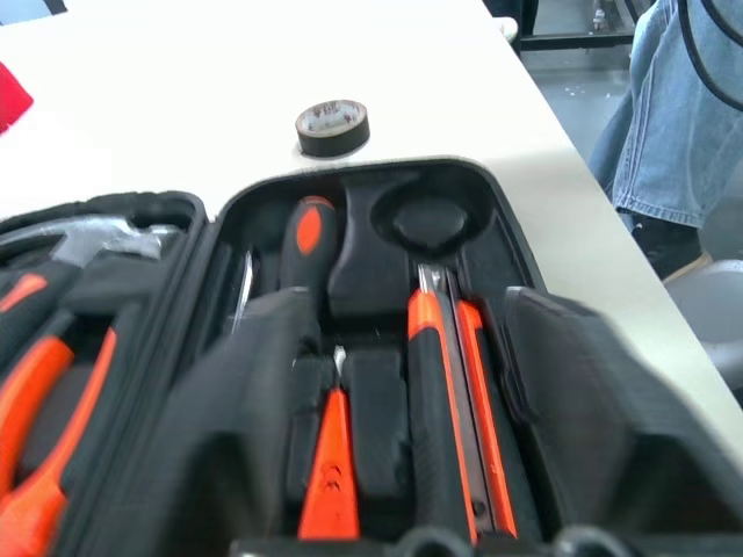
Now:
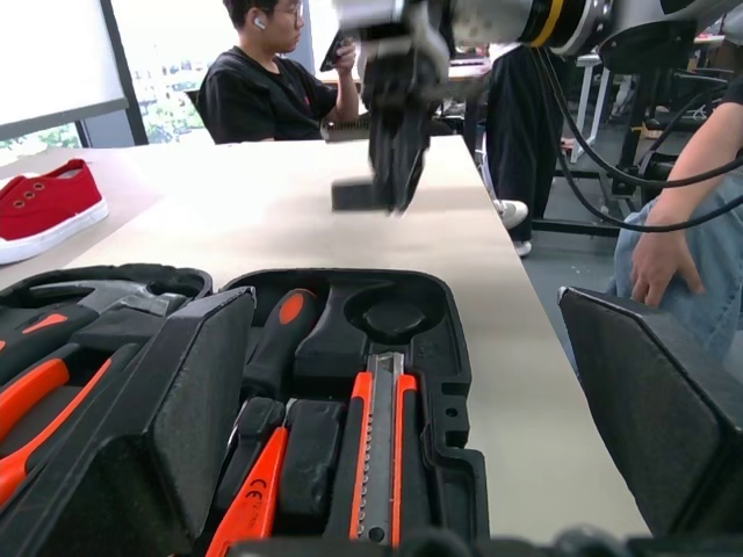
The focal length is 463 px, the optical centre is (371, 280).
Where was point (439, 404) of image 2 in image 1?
[518, 340]
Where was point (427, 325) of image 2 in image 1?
[474, 227]
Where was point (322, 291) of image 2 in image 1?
[336, 197]
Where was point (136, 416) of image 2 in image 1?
on the gripper
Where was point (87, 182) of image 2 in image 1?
[9, 83]
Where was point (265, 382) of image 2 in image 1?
[305, 338]
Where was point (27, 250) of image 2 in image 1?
out of view
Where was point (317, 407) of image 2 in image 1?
[373, 363]
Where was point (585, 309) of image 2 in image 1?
on the gripper
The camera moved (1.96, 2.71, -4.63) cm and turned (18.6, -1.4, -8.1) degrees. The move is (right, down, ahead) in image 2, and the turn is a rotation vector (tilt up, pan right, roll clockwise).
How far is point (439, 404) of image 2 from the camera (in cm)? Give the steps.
Match in image 1: (518, 340)
Lens distortion: small
With the camera's turn undone = (518, 340) rotated by (-18.6, 1.4, 8.1) degrees = (525, 531)
Shift in y = 531 - 404 = 127 px
Pixels from centre = 531 - 280 = 251 px
Depth = (focal length * move down - pixels from centre * move ahead) / shift = (463 * 2.71 - 251 * (-4.63)) / 127 = (1254.73 - (-1162.13)) / 127 = 2416.86 / 127 = 19.0 cm
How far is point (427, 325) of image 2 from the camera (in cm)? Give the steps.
Match in image 1: (474, 227)
Lens distortion: small
With the camera's turn undone = (474, 227) rotated by (-18.6, 1.4, 8.1) degrees = (484, 395)
Shift in y = 395 - 325 = 70 px
Pixels from centre = 395 - 280 = 115 px
Depth = (focal length * move down - pixels from centre * move ahead) / shift = (463 * 2.71 - 115 * (-4.63)) / 70 = (1254.73 - (-532.45)) / 70 = 1787.18 / 70 = 25.5 cm
